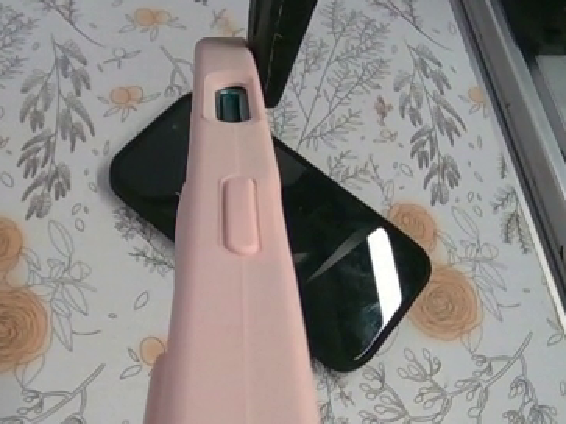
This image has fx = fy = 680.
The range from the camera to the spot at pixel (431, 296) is 0.333 m.
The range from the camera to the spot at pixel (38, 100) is 0.336 m.
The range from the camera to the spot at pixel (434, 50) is 0.416 m.
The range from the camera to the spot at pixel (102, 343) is 0.284 m.
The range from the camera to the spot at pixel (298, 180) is 0.335 m.
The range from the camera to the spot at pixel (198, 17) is 0.388 m.
